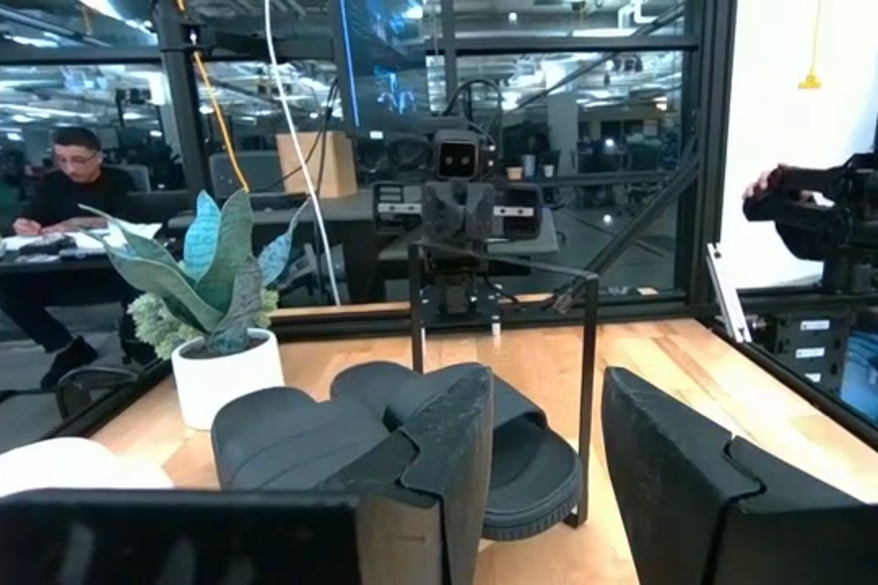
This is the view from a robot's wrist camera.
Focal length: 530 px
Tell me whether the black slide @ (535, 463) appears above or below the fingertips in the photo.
below
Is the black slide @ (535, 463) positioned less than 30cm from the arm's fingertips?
yes
